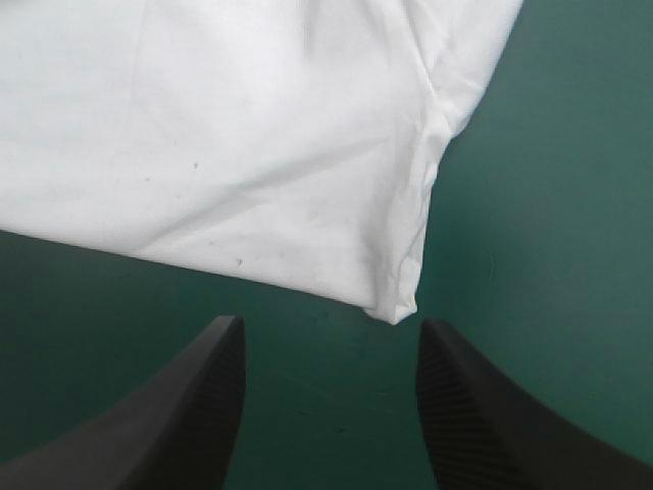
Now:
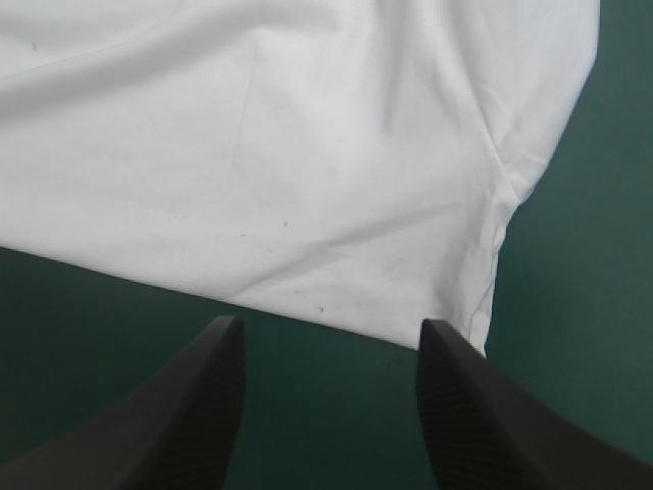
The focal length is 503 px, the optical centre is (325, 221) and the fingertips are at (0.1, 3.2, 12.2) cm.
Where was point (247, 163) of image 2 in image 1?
[149, 94]
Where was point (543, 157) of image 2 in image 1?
[479, 82]
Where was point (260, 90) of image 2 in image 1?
[160, 6]
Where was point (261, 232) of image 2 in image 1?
[168, 175]
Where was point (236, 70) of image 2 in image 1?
out of view
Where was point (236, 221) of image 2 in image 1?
[138, 162]
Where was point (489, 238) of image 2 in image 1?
[419, 176]
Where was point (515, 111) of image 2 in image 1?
[450, 28]
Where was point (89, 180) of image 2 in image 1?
out of view
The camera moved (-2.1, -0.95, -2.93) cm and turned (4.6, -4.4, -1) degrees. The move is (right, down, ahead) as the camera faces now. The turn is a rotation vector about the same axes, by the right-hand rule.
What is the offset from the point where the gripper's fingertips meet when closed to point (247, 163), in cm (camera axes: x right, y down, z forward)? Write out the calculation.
Match in image 1: (149, 94)
Lens distortion: small
Corrected for the turn = (149, 94) rotated by (-4.6, 4.4, 1) degrees = (196, 136)
Disparity in x = 196 - 247 = -51 px
Pixels from centre = 196 - 325 = -129 px
Depth = (focal length * move right - pixels from centre * move ahead) / disparity = (503 * (-2.1) - (-129) * (-2.93)) / (-51) = (-1056.3 - 377.97) / (-51) = -1434.27 / (-51) = 28.1 cm
Right of the camera = (x - centre x) * depth / focal length = (247 - 325) * 28.1 / 503 = -4.4 cm
Down from the camera = (y - centre y) * depth / focal length = (163 - 221) * 28.1 / 503 = -3.2 cm
Offset = (right, down, depth) - fingertips = (-4.4, -3.2, 28.1) - (0.1, 3.2, 12.2) = (-4.5, -6.4, 15.9) cm
Would the fingertips close on that exact spot? no
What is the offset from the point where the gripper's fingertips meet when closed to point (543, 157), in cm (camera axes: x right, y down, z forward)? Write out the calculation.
Match in image 1: (479, 82)
Lens distortion: small
Corrected for the turn = (479, 82) rotated by (-4.6, 4.4, 1) degrees = (521, 125)
Disparity in y = 125 - 157 = -32 px
Pixels from centre = 125 - 221 = -96 px
Depth = (focal length * move down - pixels from centre * move ahead) / disparity = (503 * (-0.95) - (-96) * (-2.93)) / (-32) = (-477.85 - 281.28) / (-32) = -759.13 / (-32) = 23.7 cm
Right of the camera = (x - centre x) * depth / focal length = (543 - 325) * 23.7 / 503 = 10.3 cm
Down from the camera = (y - centre y) * depth / focal length = (157 - 221) * 23.7 / 503 = -3.0 cm
Offset = (right, down, depth) - fingertips = (10.3, -3.0, 23.7) - (0.1, 3.2, 12.2) = (10.2, -6.2, 11.5) cm
Would the fingertips close on that exact spot? no
